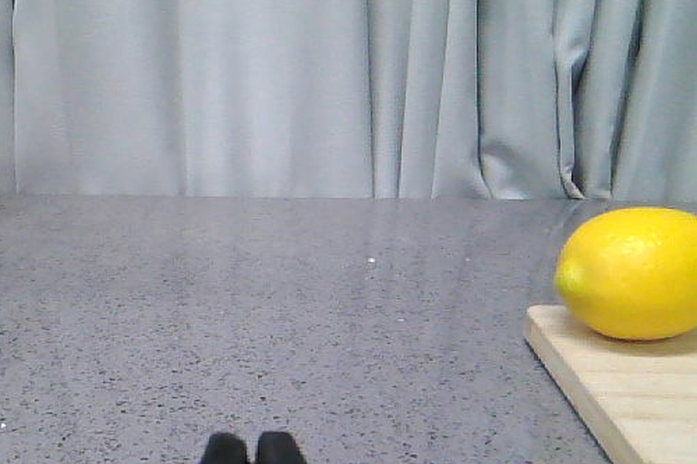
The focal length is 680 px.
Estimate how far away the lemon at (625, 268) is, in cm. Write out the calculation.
Actual size ≈ 6.4 cm
Edge pixels: (625, 208), (625, 339)
Size in pixels = 339 - 208 = 131 px
Depth = focal length * actual size / size in pixels = 680 * 6.4 / 131 = 33.2 cm
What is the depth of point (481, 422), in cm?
30.7
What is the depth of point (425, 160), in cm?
68.1
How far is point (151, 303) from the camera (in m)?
0.439
